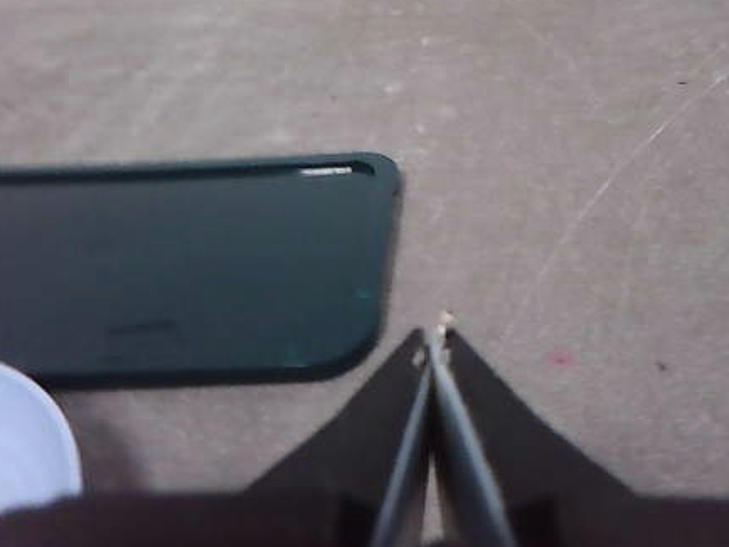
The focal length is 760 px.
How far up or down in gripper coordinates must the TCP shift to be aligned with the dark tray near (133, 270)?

8.2 centimeters down

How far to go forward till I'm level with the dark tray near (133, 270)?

20.6 centimeters

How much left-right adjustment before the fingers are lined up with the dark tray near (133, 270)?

13.6 centimeters to the left

